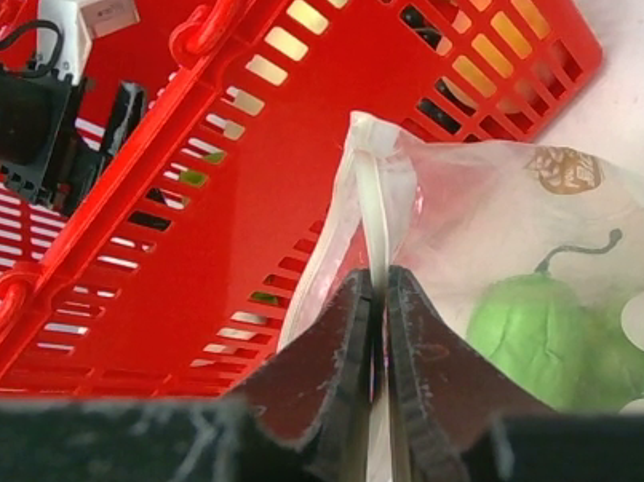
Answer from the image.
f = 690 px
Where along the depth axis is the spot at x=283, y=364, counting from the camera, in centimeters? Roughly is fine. Approx. 9cm.
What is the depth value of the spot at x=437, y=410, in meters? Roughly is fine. Approx. 0.08m.
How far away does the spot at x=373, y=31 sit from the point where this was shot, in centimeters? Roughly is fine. Approx. 32cm.
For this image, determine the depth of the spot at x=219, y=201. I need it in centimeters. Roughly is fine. Approx. 35cm.
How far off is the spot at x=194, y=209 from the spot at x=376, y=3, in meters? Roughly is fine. Approx. 0.13m.
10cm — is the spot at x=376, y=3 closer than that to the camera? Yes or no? No.
